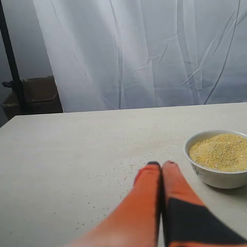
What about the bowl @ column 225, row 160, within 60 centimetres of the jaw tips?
Yes.
